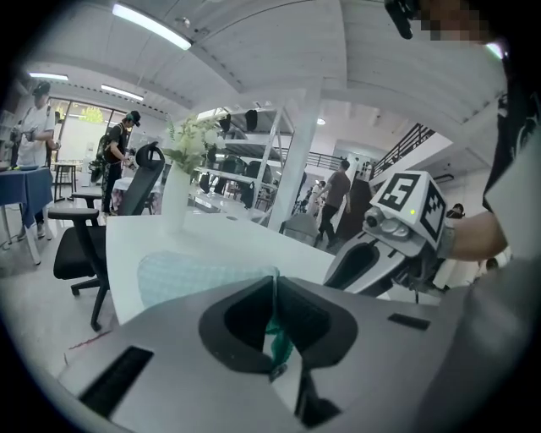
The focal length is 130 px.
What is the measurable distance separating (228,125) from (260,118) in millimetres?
426

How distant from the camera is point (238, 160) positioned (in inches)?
61.91

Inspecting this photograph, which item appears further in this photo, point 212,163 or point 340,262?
point 212,163

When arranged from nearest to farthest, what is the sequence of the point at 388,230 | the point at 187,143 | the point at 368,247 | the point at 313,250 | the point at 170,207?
the point at 388,230
the point at 368,247
the point at 187,143
the point at 170,207
the point at 313,250

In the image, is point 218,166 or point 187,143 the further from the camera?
point 218,166

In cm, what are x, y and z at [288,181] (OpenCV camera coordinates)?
(20.3, -44.7, 161.4)

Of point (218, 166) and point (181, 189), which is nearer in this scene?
point (181, 189)

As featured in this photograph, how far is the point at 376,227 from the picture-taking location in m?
0.146

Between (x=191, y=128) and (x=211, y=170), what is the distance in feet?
5.062

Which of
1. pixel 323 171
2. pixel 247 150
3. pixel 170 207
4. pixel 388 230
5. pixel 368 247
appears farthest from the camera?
pixel 323 171

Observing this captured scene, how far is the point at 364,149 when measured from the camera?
5.604 meters

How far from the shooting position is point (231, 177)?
4.668 feet

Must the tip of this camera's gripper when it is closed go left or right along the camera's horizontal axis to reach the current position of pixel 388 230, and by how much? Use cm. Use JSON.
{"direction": "right", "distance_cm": 13.4}

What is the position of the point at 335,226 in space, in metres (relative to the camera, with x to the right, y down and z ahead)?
(1.687, 0.283, 3.262)

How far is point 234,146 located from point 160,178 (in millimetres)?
4078

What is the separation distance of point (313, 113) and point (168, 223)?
2.003 metres

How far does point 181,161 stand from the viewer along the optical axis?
0.259 metres

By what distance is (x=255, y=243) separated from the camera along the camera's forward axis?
44.0 centimetres

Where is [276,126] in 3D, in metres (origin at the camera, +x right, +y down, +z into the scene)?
(0.041, -0.946, 1.188)

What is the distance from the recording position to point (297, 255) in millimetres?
434

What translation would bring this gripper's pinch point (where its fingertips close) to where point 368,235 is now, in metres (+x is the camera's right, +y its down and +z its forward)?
(0.137, -0.024, 0.055)

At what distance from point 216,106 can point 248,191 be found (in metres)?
2.875

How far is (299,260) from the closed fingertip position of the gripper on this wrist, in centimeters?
31.9

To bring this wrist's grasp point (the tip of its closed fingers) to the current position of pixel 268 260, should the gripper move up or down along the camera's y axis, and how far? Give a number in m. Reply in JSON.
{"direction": "down", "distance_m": 0.075}

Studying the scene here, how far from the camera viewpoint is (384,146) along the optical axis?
4829 mm

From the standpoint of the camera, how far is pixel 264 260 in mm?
347

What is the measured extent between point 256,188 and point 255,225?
72.9cm
